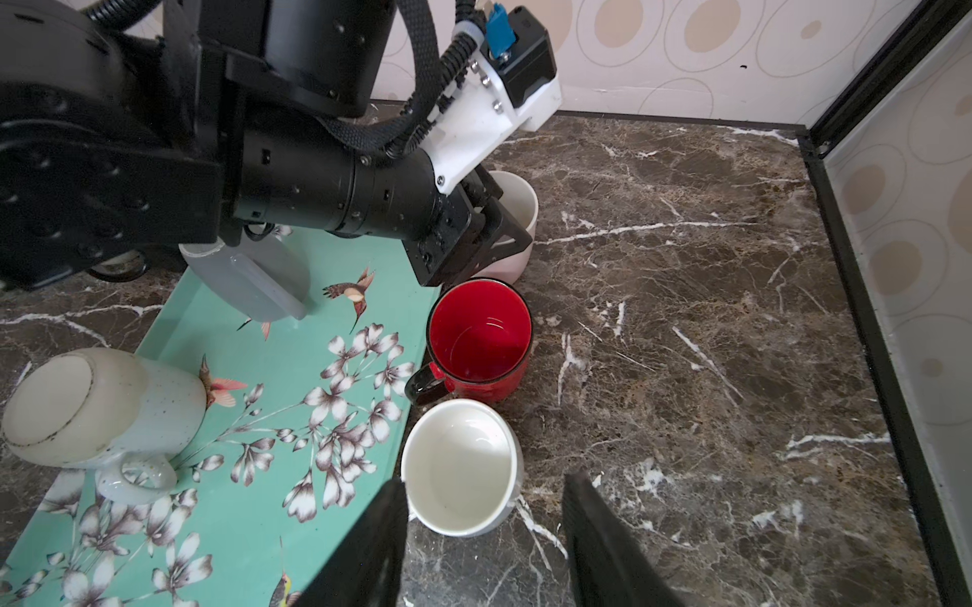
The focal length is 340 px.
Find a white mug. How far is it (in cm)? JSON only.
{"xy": [460, 456], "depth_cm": 24.6}
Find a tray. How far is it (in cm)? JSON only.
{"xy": [278, 485], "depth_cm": 31.0}
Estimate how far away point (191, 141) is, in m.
0.121
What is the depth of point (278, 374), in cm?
35.5
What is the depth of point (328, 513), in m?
0.299
